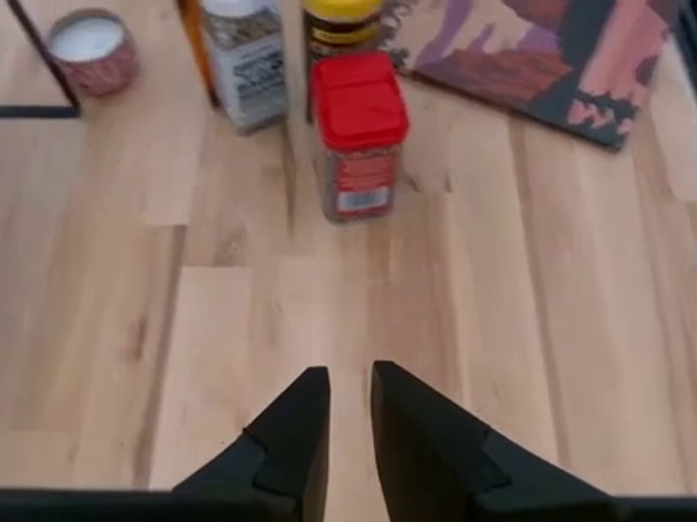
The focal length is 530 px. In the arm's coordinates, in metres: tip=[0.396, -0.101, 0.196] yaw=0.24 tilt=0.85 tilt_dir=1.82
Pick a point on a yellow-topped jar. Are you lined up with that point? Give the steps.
Yellow-topped jar: pixel (351, 33)
Going straight down, the gripper lands at: (332, 509)
Offset right in the image ≈ 0.014 m
Offset up in the image ≈ 0.247 m
Image right, in the arm's axes = (cos(yaw), sin(yaw)) = (cos(0.24), sin(0.24)) = (0.971, 0.238)
Image up, in the arm's axes = (-sin(yaw), cos(yaw)) = (-0.238, 0.971)
Move = offset right × image right + offset up × image up = 0.014 × (0.971, 0.238) + 0.247 × (-0.238, 0.971) = (-0.045, 0.243) m
Goal = tip + move = (0.396, -0.101) + (-0.045, 0.243) = (0.351, 0.142) m
Distance to move = √((-0.045)² + 0.243²) = 0.247 m
Lined up (within 0.02 m)? 0.247 ≥ 0.02, so no
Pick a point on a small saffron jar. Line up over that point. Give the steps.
Small saffron jar: pixel (361, 108)
Going straight down, the gripper lands at: (332, 509)
Offset right in the image ≈ 0.017 m
Offset up in the image ≈ 0.192 m
Image right, in the arm's axes = (cos(yaw), sin(yaw)) = (cos(0.24), sin(0.24)) = (0.971, 0.238)
Image up, in the arm's axes = (-sin(yaw), cos(yaw)) = (-0.238, 0.971)
Move = offset right × image right + offset up × image up = 0.017 × (0.971, 0.238) + 0.192 × (-0.238, 0.971) = (-0.029, 0.190) m
Goal = tip + move = (0.396, -0.101) + (-0.029, 0.190) = (0.367, 0.089) m
Distance to move = √((-0.029)² + 0.190²) = 0.192 m
Lined up already (within 0.02 m)? 0.192 ≥ 0.02, so no
